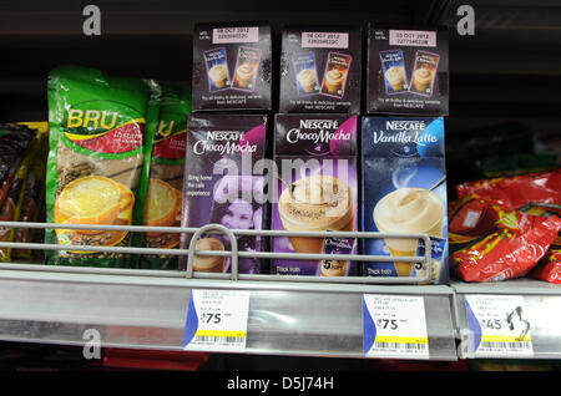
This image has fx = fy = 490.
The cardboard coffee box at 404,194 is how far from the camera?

43.6 cm.

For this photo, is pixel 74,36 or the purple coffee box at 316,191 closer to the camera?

The purple coffee box at 316,191.

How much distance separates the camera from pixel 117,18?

58.0 cm.

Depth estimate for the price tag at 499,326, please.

38.9 cm.

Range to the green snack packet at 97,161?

49.6 cm.

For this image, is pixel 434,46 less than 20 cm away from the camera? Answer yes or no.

No.

